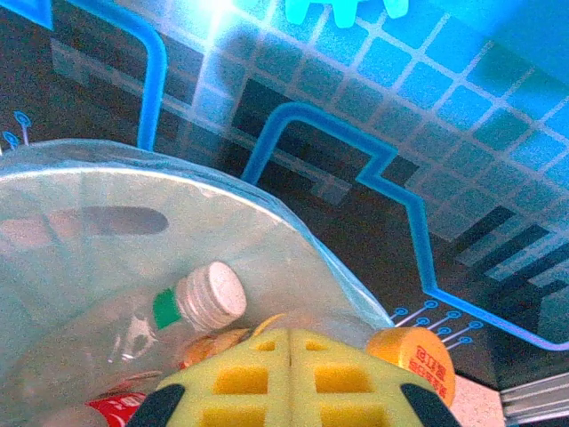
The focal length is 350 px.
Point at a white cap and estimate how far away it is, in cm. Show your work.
Location: (210, 295)
Edge pixels: (180, 310), (241, 284)
Size in the image = √((241 − 180)² + (310 − 284)²) = 66 px
Real size ≈ 4.1 cm
Depth = focal length × real size / size in the image = 350 × 4.1 / 66 = 21.7 cm
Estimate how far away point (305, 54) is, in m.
0.274
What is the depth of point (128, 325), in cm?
22.8
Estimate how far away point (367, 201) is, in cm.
36.2
